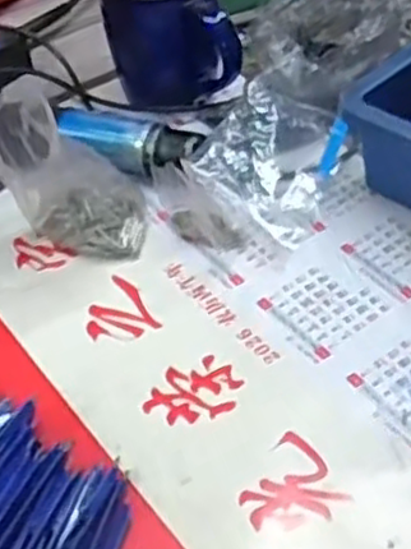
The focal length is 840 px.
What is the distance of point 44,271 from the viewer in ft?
1.844

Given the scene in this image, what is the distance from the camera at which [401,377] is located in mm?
472

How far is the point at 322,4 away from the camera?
0.631 metres

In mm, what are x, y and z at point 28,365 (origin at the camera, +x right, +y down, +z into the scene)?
(-103, 53, 510)

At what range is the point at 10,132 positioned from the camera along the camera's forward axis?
0.542 m

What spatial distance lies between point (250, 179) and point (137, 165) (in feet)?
0.266

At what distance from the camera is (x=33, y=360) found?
1.680 feet

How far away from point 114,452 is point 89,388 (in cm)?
4.7

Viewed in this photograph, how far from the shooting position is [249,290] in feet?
1.748

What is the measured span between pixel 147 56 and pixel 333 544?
0.396 metres

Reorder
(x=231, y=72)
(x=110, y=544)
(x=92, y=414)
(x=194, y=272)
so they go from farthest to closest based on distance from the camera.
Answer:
(x=231, y=72) > (x=194, y=272) > (x=92, y=414) > (x=110, y=544)

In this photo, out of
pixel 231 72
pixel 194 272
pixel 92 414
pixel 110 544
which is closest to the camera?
pixel 110 544

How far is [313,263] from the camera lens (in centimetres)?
54.2

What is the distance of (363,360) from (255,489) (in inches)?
3.98

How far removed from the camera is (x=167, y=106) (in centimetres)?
66.8

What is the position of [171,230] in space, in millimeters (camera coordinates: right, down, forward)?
(-23, -30, 580)

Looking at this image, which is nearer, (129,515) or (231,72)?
(129,515)

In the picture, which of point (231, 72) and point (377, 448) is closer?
point (377, 448)

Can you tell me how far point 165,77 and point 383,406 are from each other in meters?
0.326

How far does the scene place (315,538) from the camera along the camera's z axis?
1.346ft

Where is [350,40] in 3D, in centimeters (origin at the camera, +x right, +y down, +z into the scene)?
(10.7, -17.3, 60.5)

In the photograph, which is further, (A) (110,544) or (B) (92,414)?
(B) (92,414)

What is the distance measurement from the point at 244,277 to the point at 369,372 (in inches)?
4.26
